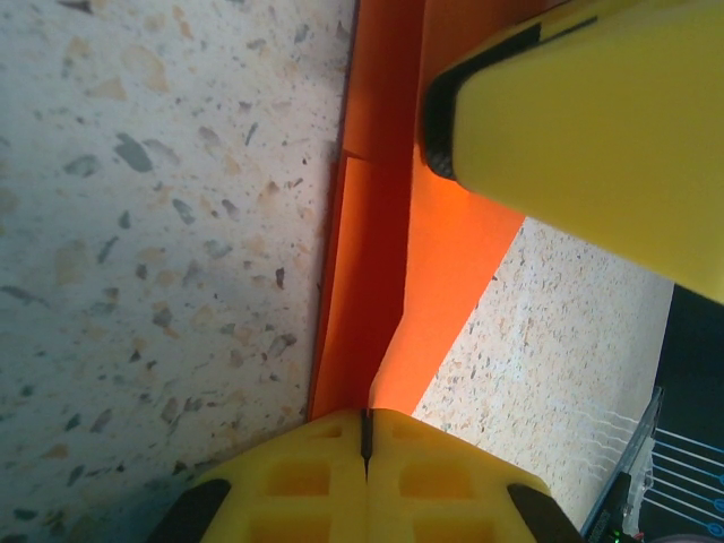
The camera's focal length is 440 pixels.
**What is the Euclidean distance between the paper at (379, 283) and point (216, 96) (inches)? Number only.**
1.7

**Need the farther of point (364, 102) and point (670, 285) from the camera.**
point (670, 285)

**For point (216, 96) and the paper at (379, 283), whose distance to the camera is larger?**
paper at (379, 283)

